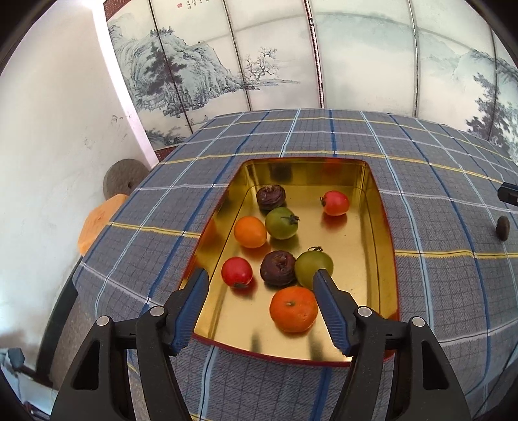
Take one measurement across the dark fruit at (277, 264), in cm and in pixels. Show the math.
True span ~ 3.4 cm
Opposite edges: (277, 250), (277, 286)
Span in pixels = 286 - 250 = 36 px
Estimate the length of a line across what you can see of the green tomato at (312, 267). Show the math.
True span ~ 3.5 cm
Opposite edges: (297, 279), (328, 255)
Span in pixels = sqrt((328 - 297)**2 + (279 - 255)**2) = 39 px
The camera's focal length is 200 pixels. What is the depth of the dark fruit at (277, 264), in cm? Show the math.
Depth = focal length * true span / span in pixels = 200 * 3.4 / 36 = 18.9 cm
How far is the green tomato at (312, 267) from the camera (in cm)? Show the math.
Depth = focal length * true span / span in pixels = 200 * 3.5 / 39 = 17.9 cm
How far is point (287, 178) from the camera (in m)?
0.285
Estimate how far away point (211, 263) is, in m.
0.205
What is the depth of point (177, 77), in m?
1.007
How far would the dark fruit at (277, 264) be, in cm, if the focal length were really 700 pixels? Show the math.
Depth = focal length * true span / span in pixels = 700 * 3.4 / 36 = 66.1 cm
